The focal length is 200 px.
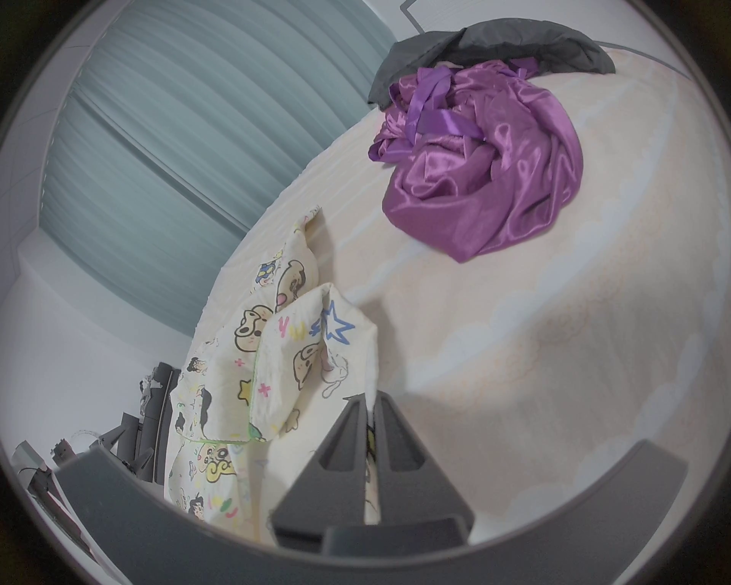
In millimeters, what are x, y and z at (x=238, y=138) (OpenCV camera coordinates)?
(-805, -981, 913)

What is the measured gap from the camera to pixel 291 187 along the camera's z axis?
816mm

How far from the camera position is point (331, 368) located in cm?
11.6

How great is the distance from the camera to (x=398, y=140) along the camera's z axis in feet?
0.654

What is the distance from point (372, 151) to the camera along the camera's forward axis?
0.225 metres

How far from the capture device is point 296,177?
119.1 centimetres

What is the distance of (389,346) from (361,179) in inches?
10.04

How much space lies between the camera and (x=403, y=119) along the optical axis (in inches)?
7.00

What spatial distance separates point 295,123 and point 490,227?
1439 millimetres

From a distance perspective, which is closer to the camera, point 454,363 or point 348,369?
point 454,363

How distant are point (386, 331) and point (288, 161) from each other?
4.707 feet

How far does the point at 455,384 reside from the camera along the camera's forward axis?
73 millimetres

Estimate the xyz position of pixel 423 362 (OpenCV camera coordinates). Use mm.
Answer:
(28, 33, 88)

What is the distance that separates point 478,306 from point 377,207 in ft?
0.476

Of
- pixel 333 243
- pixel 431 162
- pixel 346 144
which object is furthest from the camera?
pixel 346 144

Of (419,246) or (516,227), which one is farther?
(419,246)

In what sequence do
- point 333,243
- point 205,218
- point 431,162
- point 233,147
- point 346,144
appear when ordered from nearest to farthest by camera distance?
1. point 431,162
2. point 333,243
3. point 346,144
4. point 233,147
5. point 205,218

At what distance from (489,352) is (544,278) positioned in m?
0.044

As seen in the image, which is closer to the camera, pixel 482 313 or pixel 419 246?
pixel 482 313

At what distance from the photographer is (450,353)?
81mm

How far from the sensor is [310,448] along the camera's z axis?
10.1cm

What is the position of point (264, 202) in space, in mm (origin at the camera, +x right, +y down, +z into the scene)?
(-713, -639, 1242)

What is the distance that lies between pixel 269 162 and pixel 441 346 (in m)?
1.486
